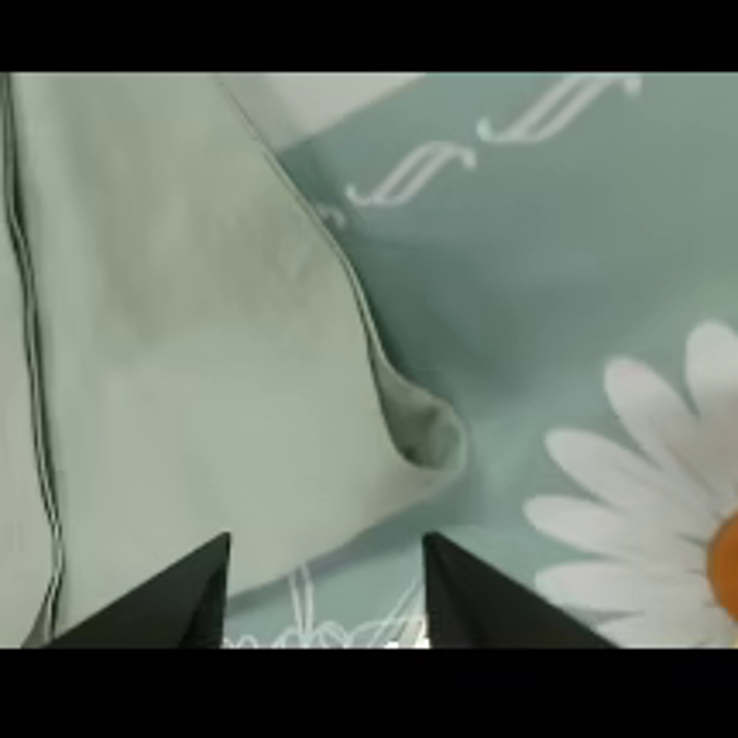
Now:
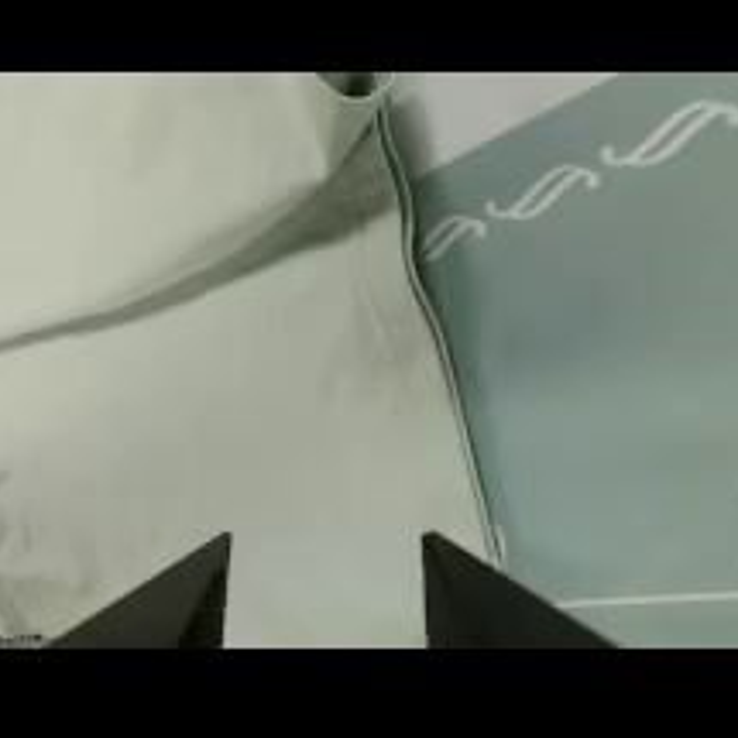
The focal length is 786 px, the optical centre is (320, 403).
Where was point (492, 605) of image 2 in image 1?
on the gripper
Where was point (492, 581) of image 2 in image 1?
on the gripper
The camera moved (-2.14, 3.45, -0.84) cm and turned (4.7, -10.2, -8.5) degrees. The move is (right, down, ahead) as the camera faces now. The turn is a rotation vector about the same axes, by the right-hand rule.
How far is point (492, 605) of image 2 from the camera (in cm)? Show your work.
Match in image 1: it moves with the camera, so can't triangulate
Depth ≈ 14.9 cm
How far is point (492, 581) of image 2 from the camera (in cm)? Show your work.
Match in image 1: it moves with the camera, so can't triangulate
Depth ≈ 16.1 cm
